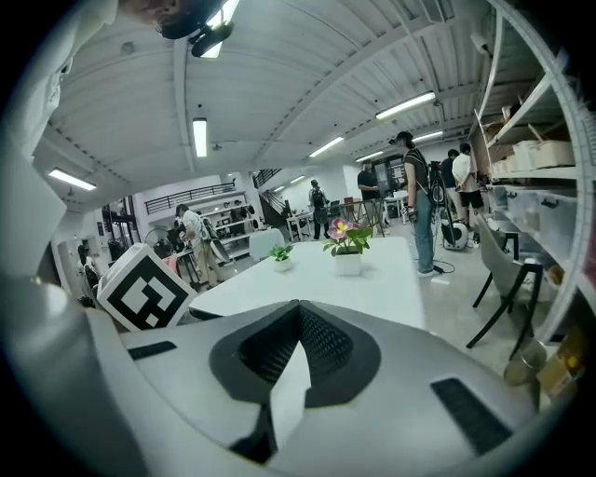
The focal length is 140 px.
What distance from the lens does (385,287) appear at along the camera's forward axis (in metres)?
0.28

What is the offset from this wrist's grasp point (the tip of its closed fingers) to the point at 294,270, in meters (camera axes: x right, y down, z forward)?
(-0.012, 0.080, 0.376)

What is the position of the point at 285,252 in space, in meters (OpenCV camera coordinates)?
(-0.052, 0.072, 0.496)

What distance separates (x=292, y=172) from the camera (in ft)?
15.11

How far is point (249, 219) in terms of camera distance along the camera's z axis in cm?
381.6

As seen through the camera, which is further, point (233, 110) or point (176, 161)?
point (176, 161)

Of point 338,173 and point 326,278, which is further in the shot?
point 338,173

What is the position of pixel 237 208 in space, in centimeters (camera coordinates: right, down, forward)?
(-174.3, -68.0, 366.8)

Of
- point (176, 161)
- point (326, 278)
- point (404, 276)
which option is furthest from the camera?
point (176, 161)

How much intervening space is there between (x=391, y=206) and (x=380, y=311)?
16.895 ft

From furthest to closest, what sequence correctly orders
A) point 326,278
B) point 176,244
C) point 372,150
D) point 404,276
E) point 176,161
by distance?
point 372,150, point 176,244, point 176,161, point 326,278, point 404,276

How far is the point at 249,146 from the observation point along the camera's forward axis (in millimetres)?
3314

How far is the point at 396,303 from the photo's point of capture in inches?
8.67

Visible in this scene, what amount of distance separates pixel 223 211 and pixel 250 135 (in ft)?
6.89

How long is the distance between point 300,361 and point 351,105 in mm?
3701

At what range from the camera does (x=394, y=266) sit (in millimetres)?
341

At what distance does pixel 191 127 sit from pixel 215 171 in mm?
2061

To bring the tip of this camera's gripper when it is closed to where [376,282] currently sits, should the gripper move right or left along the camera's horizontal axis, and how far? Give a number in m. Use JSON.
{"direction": "right", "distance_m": 0.190}

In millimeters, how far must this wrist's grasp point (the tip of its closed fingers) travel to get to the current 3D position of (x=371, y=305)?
214

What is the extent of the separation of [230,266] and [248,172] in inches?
115.86

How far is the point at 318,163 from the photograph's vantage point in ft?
15.43

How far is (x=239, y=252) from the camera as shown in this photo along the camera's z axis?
12.578 feet

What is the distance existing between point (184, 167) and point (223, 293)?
443.7cm

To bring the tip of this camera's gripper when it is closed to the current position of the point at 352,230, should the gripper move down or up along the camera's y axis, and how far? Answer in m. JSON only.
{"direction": "up", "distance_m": 0.059}

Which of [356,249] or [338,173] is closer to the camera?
[356,249]

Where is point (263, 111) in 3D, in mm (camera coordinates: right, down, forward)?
(-684, -2248, 2080)

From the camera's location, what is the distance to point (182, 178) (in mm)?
3300
